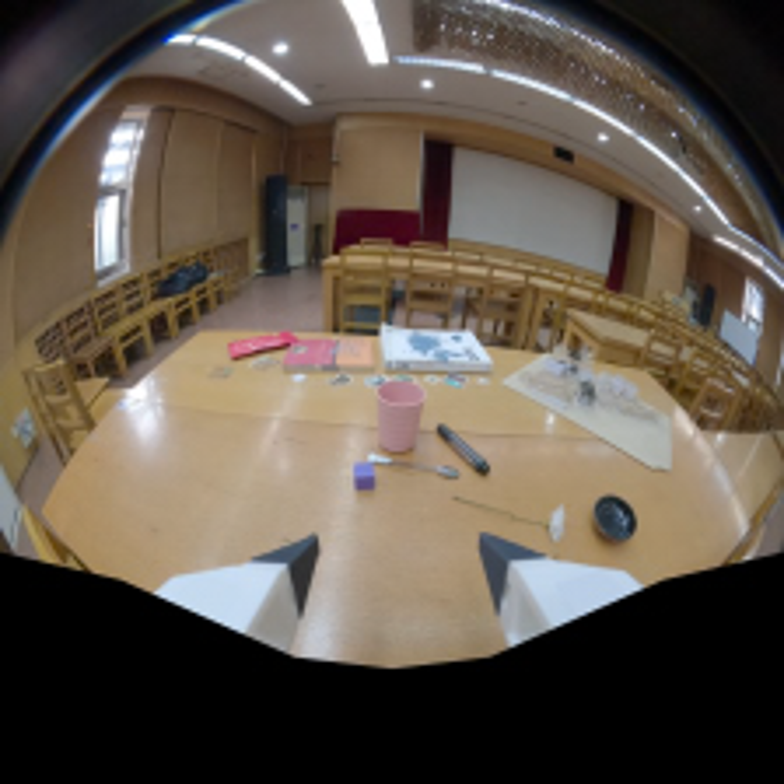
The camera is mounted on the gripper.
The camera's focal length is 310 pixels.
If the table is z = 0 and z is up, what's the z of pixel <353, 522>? roughly 0 in
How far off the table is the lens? roughly 14 in
